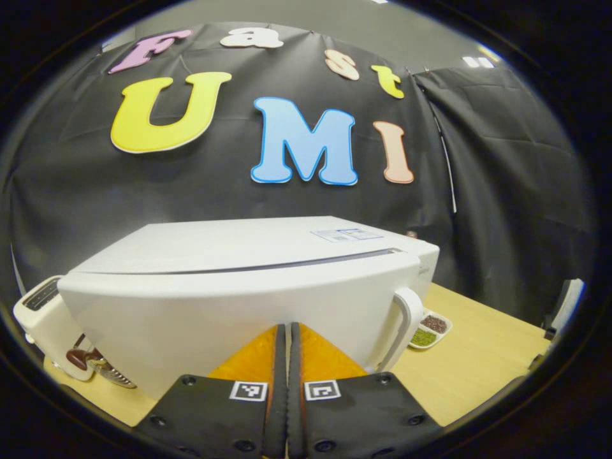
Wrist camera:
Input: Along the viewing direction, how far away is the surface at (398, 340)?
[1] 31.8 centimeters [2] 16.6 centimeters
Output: 2
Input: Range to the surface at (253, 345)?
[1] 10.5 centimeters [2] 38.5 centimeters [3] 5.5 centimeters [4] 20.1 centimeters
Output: 1
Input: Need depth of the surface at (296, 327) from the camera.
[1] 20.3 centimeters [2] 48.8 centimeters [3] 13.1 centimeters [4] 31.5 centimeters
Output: 3
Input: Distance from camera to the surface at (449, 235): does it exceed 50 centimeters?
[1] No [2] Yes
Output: 2
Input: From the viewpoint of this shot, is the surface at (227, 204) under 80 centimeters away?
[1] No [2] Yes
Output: 2
